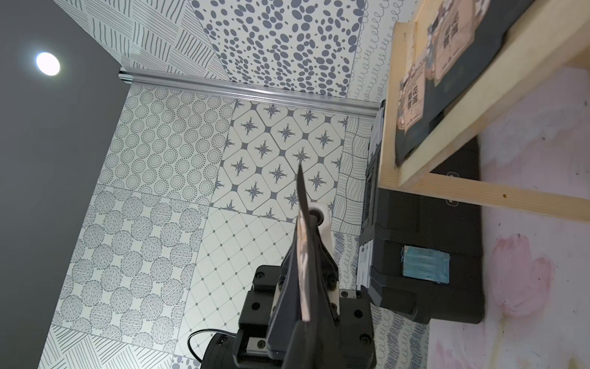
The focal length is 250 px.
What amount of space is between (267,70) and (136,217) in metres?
0.512

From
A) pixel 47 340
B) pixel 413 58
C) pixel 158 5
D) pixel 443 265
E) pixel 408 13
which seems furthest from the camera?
pixel 47 340

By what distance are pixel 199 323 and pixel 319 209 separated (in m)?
0.551

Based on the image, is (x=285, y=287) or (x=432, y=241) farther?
(x=432, y=241)

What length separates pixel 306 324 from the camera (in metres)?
0.086

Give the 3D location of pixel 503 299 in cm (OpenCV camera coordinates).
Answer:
(30.3, 15.5, 33.7)

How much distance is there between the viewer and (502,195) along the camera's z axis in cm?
21.5

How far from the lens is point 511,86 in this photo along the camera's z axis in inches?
3.64

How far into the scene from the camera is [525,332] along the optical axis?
0.962 feet

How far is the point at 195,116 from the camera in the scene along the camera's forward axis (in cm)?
75.1

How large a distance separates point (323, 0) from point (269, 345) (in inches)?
18.94

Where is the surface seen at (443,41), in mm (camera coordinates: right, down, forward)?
(98, -88, 159)

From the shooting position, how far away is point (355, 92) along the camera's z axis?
2.170 feet

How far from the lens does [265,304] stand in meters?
0.196

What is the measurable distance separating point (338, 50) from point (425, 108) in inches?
16.46

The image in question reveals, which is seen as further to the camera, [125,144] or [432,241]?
[125,144]

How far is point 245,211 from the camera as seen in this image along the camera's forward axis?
0.681m
